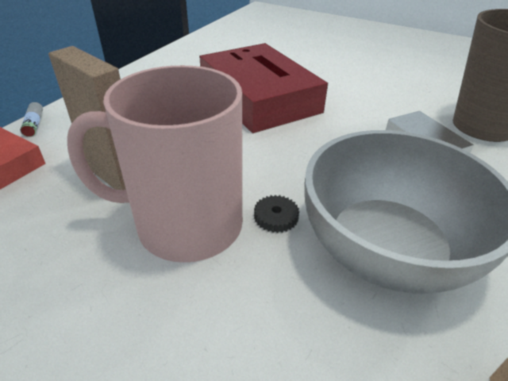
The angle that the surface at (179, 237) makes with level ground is 90 degrees.
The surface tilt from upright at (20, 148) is 90 degrees.
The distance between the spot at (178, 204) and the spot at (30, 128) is 9.7 inches.
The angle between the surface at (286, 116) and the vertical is 0 degrees.
